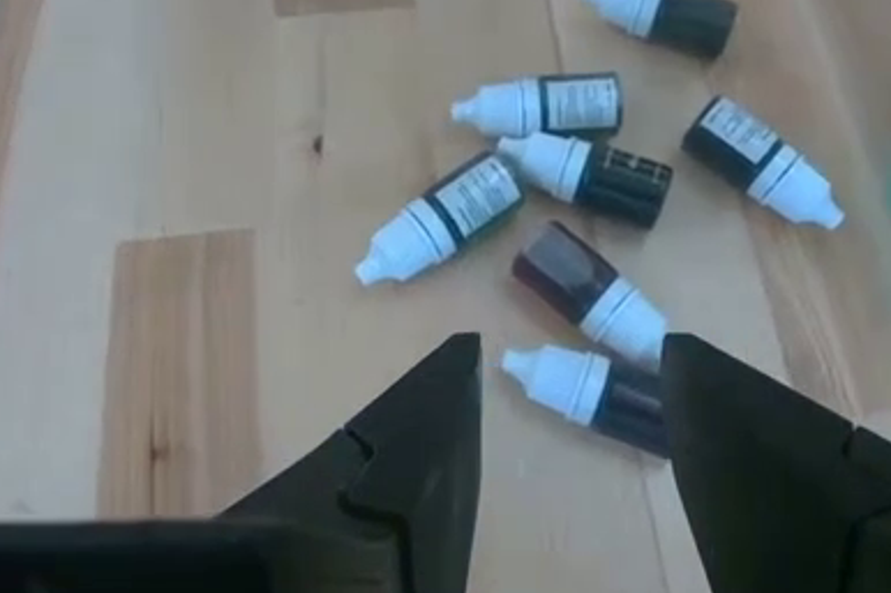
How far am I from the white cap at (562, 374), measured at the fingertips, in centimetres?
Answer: The gap is 7.4 centimetres.
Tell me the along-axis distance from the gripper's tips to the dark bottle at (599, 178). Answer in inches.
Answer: Roughly 3.9 inches ahead of the tips.
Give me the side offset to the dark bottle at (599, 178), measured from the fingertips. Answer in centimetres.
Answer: I'd say 1.6 centimetres to the right.
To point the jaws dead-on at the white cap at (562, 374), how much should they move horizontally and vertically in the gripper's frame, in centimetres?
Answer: The gripper should go 0.4 centimetres to the right and 4.0 centimetres down.
